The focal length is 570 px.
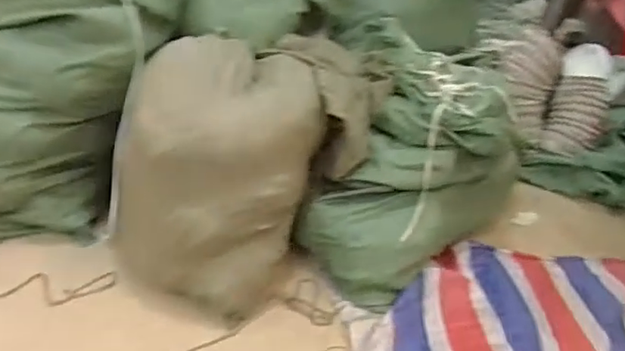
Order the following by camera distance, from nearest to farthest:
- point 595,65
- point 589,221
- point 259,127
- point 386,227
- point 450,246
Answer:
1. point 259,127
2. point 386,227
3. point 450,246
4. point 589,221
5. point 595,65

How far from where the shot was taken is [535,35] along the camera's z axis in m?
2.098

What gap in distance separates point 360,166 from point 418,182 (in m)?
0.137

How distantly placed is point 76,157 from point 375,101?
0.686 meters

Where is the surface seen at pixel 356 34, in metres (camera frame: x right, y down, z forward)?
(0.127, -0.405, 1.631)

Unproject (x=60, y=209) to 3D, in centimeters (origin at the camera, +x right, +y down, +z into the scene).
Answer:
(-57.6, 7.7, 130.1)

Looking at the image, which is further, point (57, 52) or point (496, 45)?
point (496, 45)

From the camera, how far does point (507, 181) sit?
1.545m

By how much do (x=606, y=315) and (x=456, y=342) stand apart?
37.3 centimetres

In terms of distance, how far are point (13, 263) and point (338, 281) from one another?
727mm

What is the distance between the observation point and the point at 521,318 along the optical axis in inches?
49.03

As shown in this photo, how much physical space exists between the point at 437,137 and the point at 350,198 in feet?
0.763

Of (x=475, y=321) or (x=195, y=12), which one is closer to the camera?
(x=475, y=321)

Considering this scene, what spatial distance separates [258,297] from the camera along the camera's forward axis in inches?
47.61

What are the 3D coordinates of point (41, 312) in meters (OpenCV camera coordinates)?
(-0.556, 0.281, 1.169)

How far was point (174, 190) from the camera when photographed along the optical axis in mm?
1084

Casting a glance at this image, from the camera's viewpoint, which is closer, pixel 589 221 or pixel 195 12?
pixel 195 12

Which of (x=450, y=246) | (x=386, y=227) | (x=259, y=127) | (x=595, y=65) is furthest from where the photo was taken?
(x=595, y=65)

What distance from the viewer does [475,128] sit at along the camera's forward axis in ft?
3.948

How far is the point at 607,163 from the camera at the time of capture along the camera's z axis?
1771mm

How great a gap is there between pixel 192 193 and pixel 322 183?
325 millimetres

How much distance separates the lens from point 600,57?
2.072 m

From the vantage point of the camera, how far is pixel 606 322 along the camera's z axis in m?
1.259
